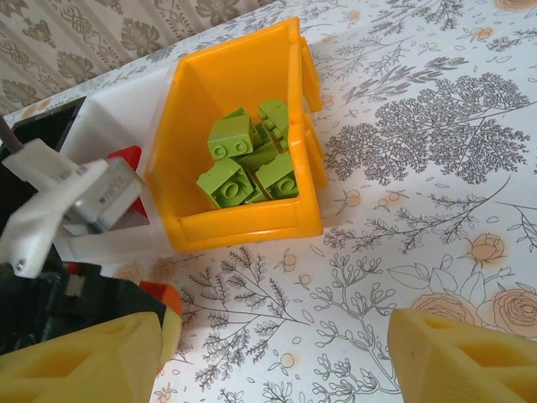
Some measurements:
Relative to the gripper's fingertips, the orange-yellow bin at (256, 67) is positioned 1.3 cm to the left, 5.6 cm up and 25.6 cm forward.
